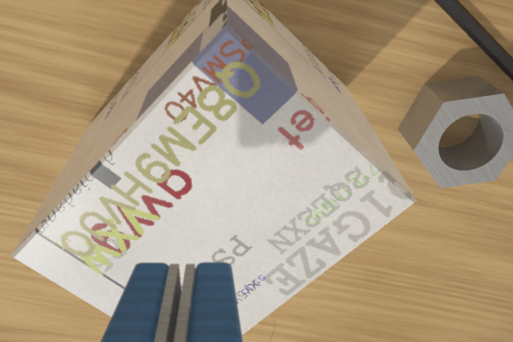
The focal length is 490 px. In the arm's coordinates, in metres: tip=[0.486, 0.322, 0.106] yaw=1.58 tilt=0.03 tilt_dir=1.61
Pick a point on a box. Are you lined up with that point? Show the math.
Box: pixel (218, 167)
Going straight down, the gripper lands at: (196, 200)
Offset right in the picture ≈ 0.005 m
Offset up in the picture ≈ 0.009 m
Picture right, in the arm's axes = (cos(yaw), sin(yaw)) = (cos(1.58), sin(1.58)) = (-0.009, 1.000)
Picture up, in the arm's axes = (-sin(yaw), cos(yaw)) = (-1.000, -0.009)
Move = offset right × picture right + offset up × picture up = 0.005 × (-0.009, 1.000) + 0.009 × (-1.000, -0.009) = (-0.009, 0.005) m
Goal = tip + move = (0.486, 0.322) + (-0.009, 0.005) = (0.477, 0.327) m
Length of the move = √((-0.009)² + 0.005²) = 0.010 m
Lined up (within 0.02 m)? 0.010 < 0.02, so yes
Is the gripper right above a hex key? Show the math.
Hex key: pixel (462, 17)
Going straight down, the gripper lands at: (196, 200)
Offset right in the picture ≈ 0.081 m
Offset up in the picture ≈ 0.022 m
Picture right, in the arm's axes = (cos(yaw), sin(yaw)) = (cos(1.58), sin(1.58)) = (-0.009, 1.000)
Picture up, in the arm's axes = (-sin(yaw), cos(yaw)) = (-1.000, -0.009)
Move = offset right × picture right + offset up × picture up = 0.081 × (-0.009, 1.000) + 0.022 × (-1.000, -0.009) = (-0.023, 0.081) m
Goal = tip + move = (0.486, 0.322) + (-0.023, 0.081) = (0.463, 0.403) m
Length of the move = √((-0.023)² + 0.081²) = 0.084 m
Lined up (within 0.02 m)? 0.084 ≥ 0.02, so no
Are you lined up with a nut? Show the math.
Nut: pixel (475, 149)
Going straight down, the gripper lands at: (196, 200)
Offset right in the picture ≈ 0.093 m
Offset up in the picture ≈ -0.023 m, ignoring height (the point only appears above the landing spot because of the viewpoint)
Picture right, in the arm's axes = (cos(yaw), sin(yaw)) = (cos(1.58), sin(1.58)) = (-0.009, 1.000)
Picture up, in the arm's axes = (-sin(yaw), cos(yaw)) = (-1.000, -0.009)
Move = offset right × picture right + offset up × picture up = 0.093 × (-0.009, 1.000) + (-0.023) × (-1.000, -0.009) = (0.022, 0.093) m
Goal = tip + move = (0.486, 0.322) + (0.022, 0.093) = (0.508, 0.415) m
Length of the move = √(0.022² + 0.093²) = 0.096 m
Lined up (within 0.02 m)? 0.096 ≥ 0.02, so no
